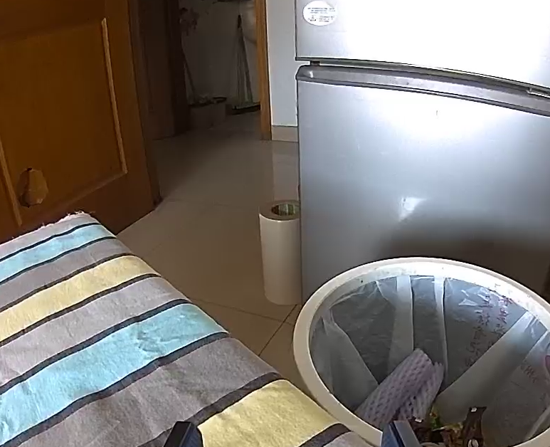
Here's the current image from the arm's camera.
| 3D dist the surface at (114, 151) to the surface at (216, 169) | 76 centimetres |
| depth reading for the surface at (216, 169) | 226 centimetres |
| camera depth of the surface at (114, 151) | 155 centimetres |
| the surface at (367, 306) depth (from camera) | 42 centimetres |
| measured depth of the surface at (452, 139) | 65 centimetres |
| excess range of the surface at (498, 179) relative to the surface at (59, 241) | 21 centimetres |
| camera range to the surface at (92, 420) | 21 centimetres |
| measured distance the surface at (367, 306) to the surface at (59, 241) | 32 centimetres |
